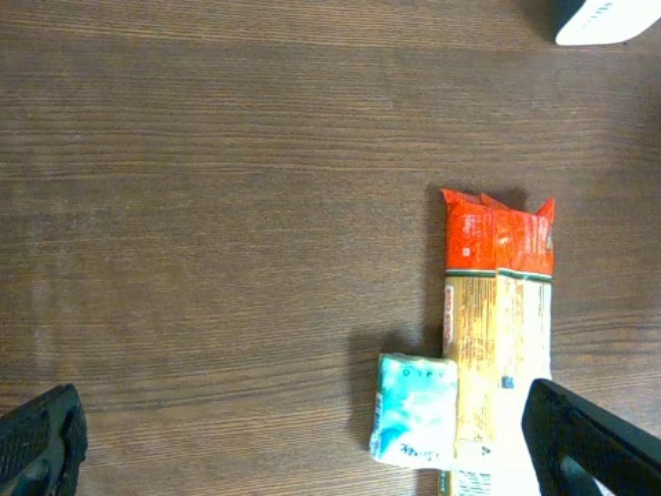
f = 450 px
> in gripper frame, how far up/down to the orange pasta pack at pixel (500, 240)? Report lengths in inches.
down by 2.7 inches
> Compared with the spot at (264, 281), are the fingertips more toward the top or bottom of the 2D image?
bottom
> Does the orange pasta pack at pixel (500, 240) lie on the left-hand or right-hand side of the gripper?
right
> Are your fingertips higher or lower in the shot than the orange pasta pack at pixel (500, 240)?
lower
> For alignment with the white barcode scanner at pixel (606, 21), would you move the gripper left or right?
right
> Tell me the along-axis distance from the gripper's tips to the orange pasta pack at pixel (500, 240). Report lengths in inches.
9.1 inches
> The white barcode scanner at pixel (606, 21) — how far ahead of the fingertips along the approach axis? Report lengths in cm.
34.9 centimeters
